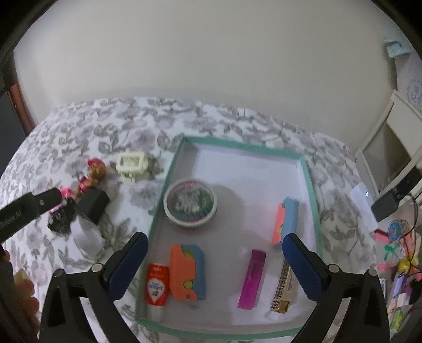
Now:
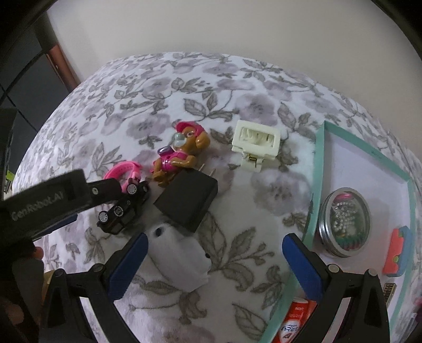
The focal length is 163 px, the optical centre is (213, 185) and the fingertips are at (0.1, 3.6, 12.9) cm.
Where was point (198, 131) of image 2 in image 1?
[97, 164]
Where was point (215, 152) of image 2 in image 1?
[111, 176]
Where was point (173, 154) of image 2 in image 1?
[85, 180]
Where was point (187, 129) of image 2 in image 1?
[92, 164]
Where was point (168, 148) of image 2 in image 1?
[83, 177]
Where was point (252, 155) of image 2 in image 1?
[125, 173]
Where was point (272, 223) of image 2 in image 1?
[141, 214]
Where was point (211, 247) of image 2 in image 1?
[106, 233]
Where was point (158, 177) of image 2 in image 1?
[78, 195]
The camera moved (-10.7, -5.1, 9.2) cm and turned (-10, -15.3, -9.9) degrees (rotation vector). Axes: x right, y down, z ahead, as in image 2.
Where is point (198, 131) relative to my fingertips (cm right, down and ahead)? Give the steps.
Match in image 1: (97, 164)
Lens distortion: too large to triangulate
Estimated depth ≈ 16.7 cm
Right of the camera ≈ -1.6 cm
Down from the camera ≈ -5.8 cm
From the fingertips = (right, down, depth) - fingertips = (-1.6, -5.8, 16.7) - (0.1, 3.6, 12.9) = (-1.7, -9.4, 3.8) cm
Between the fingers? no
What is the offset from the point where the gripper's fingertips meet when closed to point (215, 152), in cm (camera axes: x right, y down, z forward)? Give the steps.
Match in image 1: (111, 176)
Lens distortion: too large to triangulate
Estimated depth ≈ 19.1 cm
Right of the camera = (x - centre x) × depth / focal length = (215 - 213) × 19.1 / 163 = 0.2 cm
Down from the camera = (y - centre y) × depth / focal length = (152 - 185) × 19.1 / 163 = -3.9 cm
From the fingertips = (right, down, depth) - fingertips = (0.2, -3.9, 19.1) - (0.1, 3.6, 12.9) = (0.1, -7.5, 6.2) cm
Between the fingers? no
